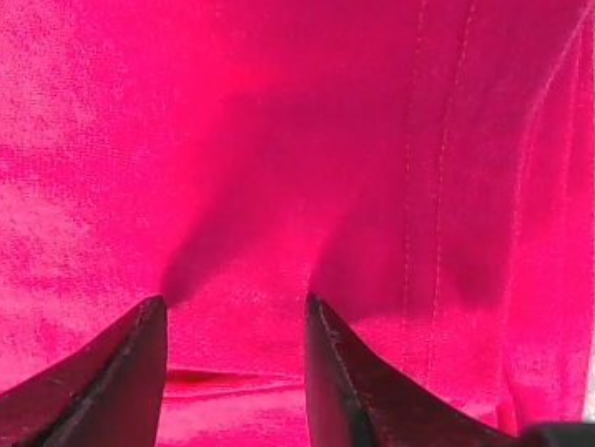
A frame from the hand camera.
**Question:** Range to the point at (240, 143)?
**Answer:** Approximately 13.2 centimetres.

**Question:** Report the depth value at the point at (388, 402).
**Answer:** Approximately 8.8 centimetres.

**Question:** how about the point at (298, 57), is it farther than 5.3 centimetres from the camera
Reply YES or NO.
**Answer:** YES.

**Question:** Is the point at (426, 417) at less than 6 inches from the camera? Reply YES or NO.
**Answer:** YES.

